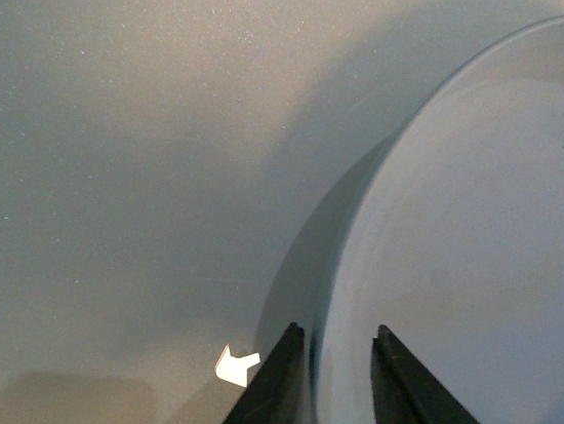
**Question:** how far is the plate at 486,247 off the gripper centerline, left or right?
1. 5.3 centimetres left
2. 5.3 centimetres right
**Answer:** 2.

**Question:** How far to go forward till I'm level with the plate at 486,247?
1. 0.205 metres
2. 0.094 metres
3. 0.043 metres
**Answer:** 3.

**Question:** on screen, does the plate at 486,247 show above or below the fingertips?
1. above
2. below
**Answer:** 1.

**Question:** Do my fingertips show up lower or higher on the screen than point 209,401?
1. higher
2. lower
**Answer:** 1.

